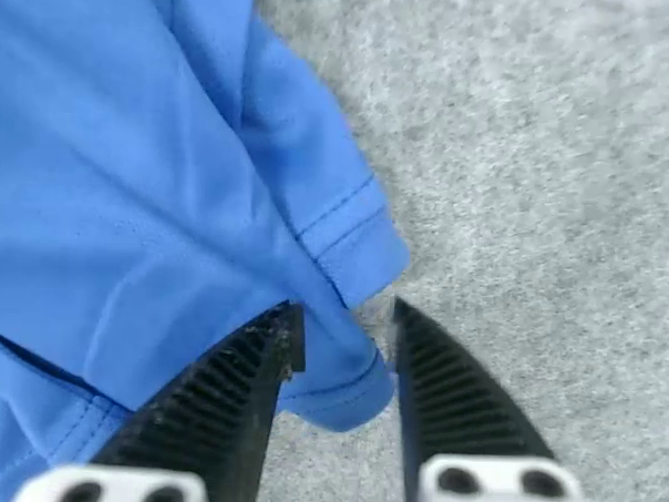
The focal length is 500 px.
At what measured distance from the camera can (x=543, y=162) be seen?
0.492 ft

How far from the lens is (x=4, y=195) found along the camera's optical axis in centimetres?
13.0

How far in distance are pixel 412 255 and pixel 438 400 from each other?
0.07 m

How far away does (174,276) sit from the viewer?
5.49 inches

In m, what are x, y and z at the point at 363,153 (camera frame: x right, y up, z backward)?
(0.008, 0.028, -0.145)

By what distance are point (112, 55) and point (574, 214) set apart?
137 millimetres

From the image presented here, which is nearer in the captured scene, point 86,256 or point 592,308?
point 86,256

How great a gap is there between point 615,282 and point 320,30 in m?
0.12

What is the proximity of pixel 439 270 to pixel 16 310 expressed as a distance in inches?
4.91

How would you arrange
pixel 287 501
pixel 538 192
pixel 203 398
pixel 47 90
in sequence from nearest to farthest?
pixel 203 398 < pixel 47 90 < pixel 538 192 < pixel 287 501

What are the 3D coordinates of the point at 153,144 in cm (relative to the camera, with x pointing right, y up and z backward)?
(-4.6, 2.7, -12.7)

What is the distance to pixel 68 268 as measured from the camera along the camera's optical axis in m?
0.14

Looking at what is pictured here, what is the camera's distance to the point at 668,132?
149 millimetres

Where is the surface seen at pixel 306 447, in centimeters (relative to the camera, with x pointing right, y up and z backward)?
(-1.0, -7.3, -18.8)

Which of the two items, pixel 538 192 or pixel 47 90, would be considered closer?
pixel 47 90

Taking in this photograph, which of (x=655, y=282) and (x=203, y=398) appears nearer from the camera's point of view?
(x=203, y=398)

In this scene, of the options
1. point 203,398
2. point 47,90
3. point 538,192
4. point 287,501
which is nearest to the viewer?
point 203,398

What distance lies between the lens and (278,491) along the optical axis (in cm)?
19.6

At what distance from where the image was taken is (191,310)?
14.3cm

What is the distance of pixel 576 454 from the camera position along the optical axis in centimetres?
19.7

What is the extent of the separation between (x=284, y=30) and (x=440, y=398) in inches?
3.82

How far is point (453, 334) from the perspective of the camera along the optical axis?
0.17m

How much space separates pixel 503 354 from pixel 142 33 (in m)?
0.15
